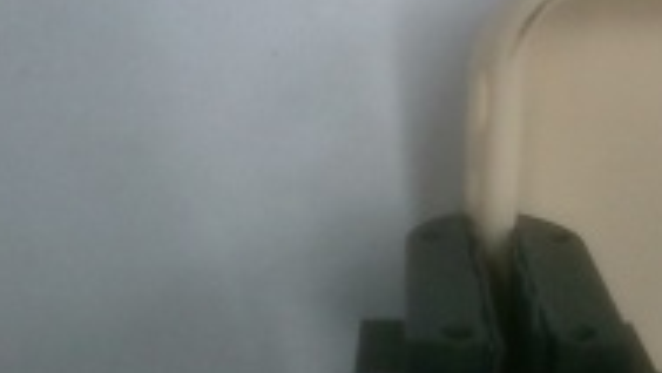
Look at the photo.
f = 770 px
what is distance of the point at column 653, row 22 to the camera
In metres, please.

The distance from the camera to the point at column 653, row 22 is 0.089 m.

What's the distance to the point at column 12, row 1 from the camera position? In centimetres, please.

Looking through the camera, the point at column 12, row 1 is about 10.9 cm away.

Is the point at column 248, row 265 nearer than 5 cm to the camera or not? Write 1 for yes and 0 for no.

0

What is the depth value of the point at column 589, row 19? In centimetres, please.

The point at column 589, row 19 lies at roughly 8.9 cm from the camera.

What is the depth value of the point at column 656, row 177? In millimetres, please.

The camera is separated from the point at column 656, row 177 by 93 mm.

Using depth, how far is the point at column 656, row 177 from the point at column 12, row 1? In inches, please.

Taking depth into account, the point at column 656, row 177 and the point at column 12, row 1 are 3.5 in apart.

